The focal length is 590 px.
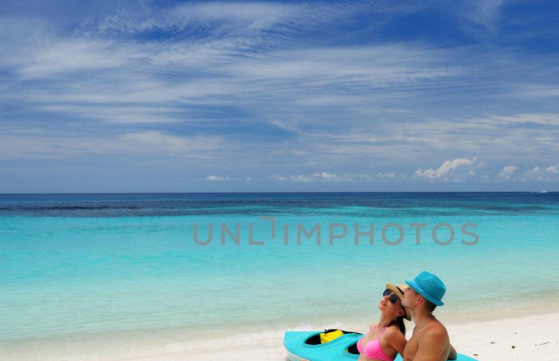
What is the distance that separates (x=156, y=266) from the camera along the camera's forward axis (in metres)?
14.2

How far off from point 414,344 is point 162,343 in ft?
13.9

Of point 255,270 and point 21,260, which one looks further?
point 21,260

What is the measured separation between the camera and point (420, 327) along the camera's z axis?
3876mm

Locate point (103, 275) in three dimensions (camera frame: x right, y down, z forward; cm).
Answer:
(-378, 208, 1296)

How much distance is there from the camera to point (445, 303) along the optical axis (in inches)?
365

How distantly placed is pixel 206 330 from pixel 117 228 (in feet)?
69.1

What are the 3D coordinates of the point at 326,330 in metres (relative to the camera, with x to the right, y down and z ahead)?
(0.47, 1.51, 5.75)

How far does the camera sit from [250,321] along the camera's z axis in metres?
8.31

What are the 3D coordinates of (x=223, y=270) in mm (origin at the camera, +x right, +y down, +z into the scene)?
(-1257, 2070, 13327)

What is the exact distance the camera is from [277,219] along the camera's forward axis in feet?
118

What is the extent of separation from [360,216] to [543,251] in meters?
23.3

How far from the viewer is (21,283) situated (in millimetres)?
12032

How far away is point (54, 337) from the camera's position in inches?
301

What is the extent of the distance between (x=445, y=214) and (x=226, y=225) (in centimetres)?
1842

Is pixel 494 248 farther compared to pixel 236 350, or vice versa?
pixel 494 248

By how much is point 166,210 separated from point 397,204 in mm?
27962

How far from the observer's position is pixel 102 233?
2542cm

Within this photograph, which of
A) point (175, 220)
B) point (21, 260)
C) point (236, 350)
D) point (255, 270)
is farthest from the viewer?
point (175, 220)

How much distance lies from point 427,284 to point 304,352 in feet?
6.46

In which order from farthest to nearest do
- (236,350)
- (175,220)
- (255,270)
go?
(175,220)
(255,270)
(236,350)

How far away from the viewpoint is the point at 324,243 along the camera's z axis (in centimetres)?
2006

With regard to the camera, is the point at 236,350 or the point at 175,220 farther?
the point at 175,220
